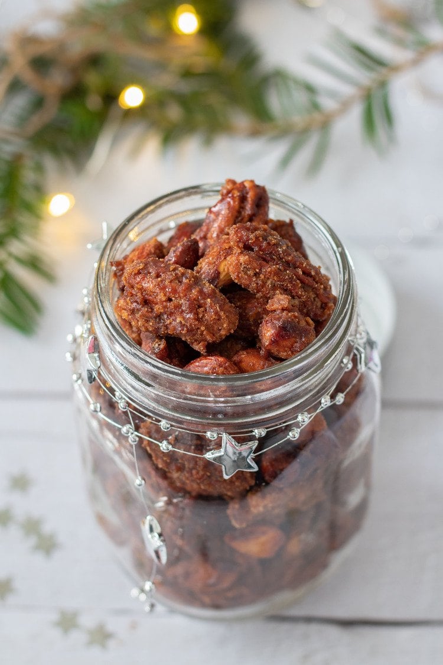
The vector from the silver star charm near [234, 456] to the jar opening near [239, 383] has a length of 2.3cm.
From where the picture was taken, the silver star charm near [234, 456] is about 28.4cm away.
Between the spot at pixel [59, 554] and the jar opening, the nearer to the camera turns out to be the jar opening.
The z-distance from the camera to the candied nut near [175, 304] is 28.2cm.
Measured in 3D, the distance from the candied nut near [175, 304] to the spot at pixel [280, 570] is 10.3cm.
